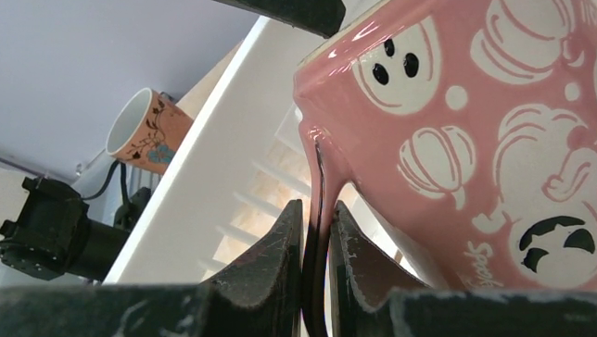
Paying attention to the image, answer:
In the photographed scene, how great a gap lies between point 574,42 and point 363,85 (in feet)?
0.155

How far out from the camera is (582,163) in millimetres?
86

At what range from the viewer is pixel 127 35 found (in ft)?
2.056

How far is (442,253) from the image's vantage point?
10.2cm

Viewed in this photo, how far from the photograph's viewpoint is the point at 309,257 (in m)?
0.111

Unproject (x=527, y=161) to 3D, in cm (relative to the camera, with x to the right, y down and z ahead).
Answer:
(5.2, -0.2, 8.7)

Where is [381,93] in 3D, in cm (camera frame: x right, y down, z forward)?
(1.9, -1.7, 9.1)

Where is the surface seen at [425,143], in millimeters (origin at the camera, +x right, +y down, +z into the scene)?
(30, -6, 92)

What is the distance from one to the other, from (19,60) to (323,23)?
2.125ft

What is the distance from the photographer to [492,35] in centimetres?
8.2

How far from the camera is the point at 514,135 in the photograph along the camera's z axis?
0.086 meters

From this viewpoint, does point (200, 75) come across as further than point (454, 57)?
Yes

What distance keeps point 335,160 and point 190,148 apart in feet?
0.393

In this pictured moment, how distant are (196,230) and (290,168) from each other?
6.3 centimetres

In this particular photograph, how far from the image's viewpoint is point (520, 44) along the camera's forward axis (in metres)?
0.082

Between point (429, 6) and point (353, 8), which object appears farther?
point (353, 8)

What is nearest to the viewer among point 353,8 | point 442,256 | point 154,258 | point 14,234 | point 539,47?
point 539,47

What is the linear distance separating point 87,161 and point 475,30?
829 millimetres

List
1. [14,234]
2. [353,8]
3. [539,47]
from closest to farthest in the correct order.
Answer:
1. [539,47]
2. [353,8]
3. [14,234]

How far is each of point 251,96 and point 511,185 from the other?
0.511 ft

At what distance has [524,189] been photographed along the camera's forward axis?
89 mm

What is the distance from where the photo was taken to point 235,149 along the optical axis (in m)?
0.220
